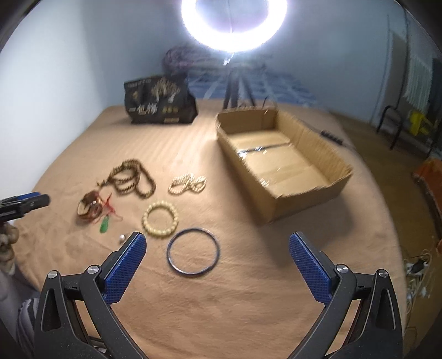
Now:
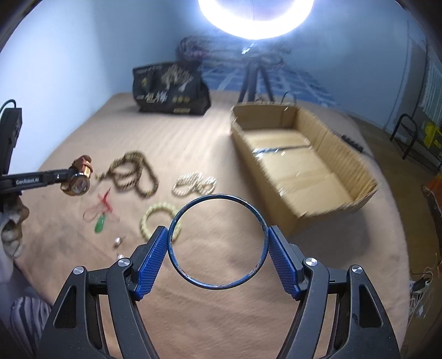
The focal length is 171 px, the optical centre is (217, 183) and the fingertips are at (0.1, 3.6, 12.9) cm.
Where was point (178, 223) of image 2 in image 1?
[176, 217]
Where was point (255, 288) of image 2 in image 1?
[247, 267]
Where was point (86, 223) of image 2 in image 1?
[91, 225]
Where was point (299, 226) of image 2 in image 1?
[279, 210]
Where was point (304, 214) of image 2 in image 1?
[280, 196]
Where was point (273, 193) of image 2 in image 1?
[256, 185]
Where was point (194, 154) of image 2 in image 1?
[185, 158]
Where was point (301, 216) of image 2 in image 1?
[278, 198]
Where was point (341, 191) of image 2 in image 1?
[319, 179]
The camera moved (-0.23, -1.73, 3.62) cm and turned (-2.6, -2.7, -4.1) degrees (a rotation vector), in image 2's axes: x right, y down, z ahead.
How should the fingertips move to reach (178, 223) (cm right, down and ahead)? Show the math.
In image 1: (176, 217)
Lens distortion: small
With the camera's turn undone = (176, 217) rotated by (2.6, 2.7, 4.1) degrees = (183, 206)
Parallax in y = 206 - 223 = -17 px
Pixels from centre = 206 - 183 = 23 px
Depth = (focal length × move down - pixels from centre × move ahead) / parallax = (171 × (-1.73) - 23 × 3.62) / (-17) = (-295.83 - 83.26) / (-17) = -379.09 / (-17) = 22.3 cm
Right of the camera ≈ -5.3 cm
Down from the camera ≈ 5.4 cm
Offset = (right, down, depth) - fingertips = (-5.3, 5.4, 22.3) - (0.1, 3.6, 12.9) = (-5.4, 1.8, 9.4) cm
If I closed now, would that point be between the fingertips? no
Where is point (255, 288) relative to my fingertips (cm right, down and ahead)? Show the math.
In image 1: (247, 267)
Lens distortion: too large to triangulate
Depth ≈ 15.9 cm
Right of the camera ≈ 4.2 cm
Down from the camera ≈ 11.6 cm
Offset = (right, down, depth) - fingertips = (4.2, 11.6, 15.9) - (0.1, 3.6, 12.9) = (4.1, 8.0, 3.0) cm
If I closed now, would that point be between the fingertips? no
